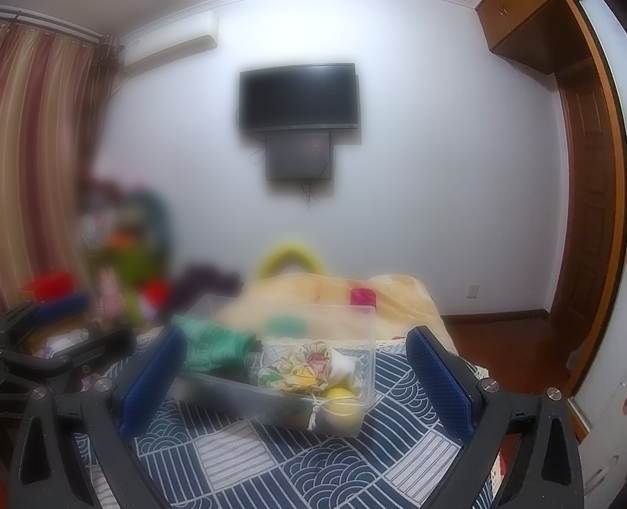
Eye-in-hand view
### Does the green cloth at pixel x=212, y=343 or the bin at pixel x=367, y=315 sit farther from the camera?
the bin

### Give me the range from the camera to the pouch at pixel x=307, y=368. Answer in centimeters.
approximately 24.0 cm

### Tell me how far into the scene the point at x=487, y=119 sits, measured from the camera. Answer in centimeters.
approximately 133.5 cm

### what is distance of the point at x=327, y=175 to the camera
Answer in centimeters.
approximately 149.1 cm

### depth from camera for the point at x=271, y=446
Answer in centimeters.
approximately 22.4 cm

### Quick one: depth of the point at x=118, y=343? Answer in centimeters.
approximately 11.2 cm

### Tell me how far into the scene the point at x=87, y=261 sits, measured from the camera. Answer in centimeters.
approximately 133.0 cm

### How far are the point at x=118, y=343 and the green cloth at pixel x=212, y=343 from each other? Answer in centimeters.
approximately 16.5 cm

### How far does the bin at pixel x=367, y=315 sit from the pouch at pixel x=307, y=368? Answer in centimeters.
approximately 13.4 cm

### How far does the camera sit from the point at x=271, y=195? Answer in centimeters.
approximately 162.0 cm

